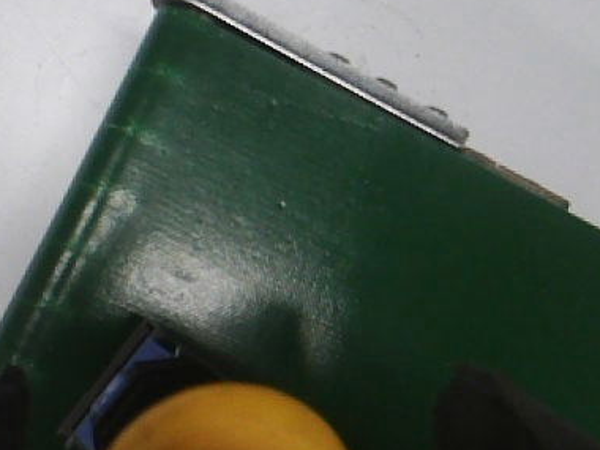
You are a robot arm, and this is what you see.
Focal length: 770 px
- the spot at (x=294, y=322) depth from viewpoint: 18.1cm
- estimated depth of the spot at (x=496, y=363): 19.4cm
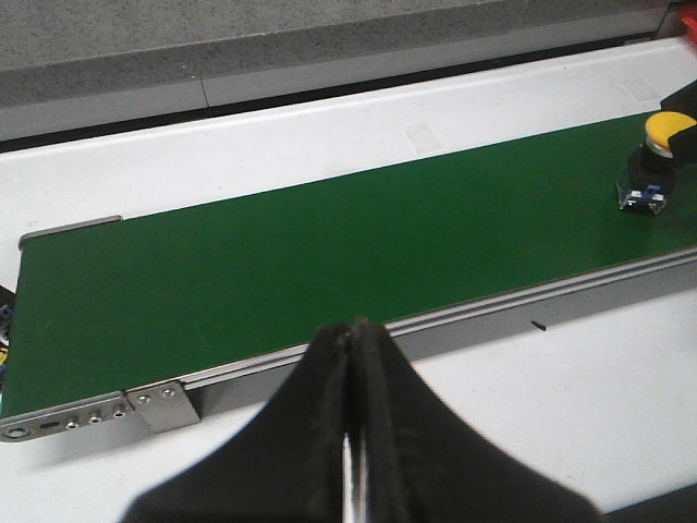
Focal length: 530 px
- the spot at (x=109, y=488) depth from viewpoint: 37.1cm
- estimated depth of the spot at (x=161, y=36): 55.3cm
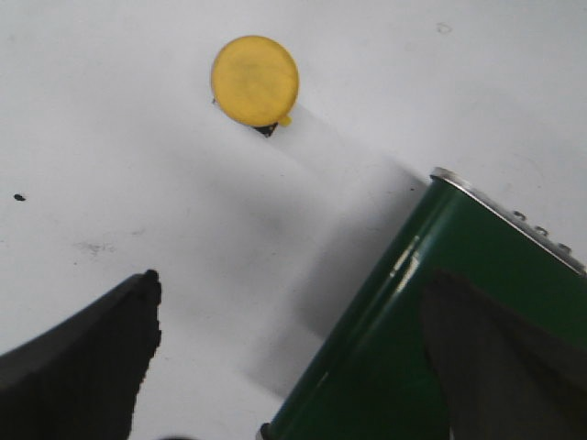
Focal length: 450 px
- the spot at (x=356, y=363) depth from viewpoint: 21.2cm
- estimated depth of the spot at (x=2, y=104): 25.8cm
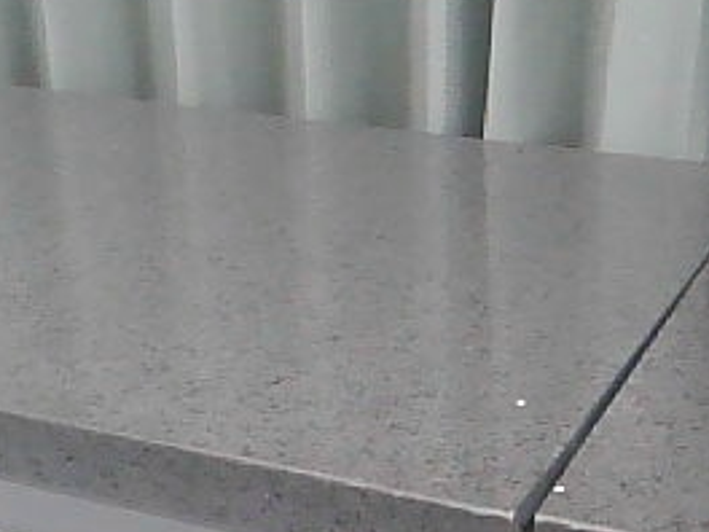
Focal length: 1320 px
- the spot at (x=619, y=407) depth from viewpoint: 66.5cm
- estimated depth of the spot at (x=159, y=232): 95.1cm
